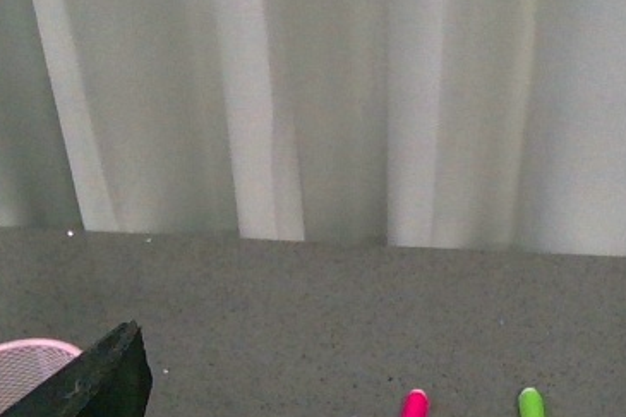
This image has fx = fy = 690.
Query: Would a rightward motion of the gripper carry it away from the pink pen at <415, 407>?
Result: No
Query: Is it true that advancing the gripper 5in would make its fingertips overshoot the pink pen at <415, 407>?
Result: No
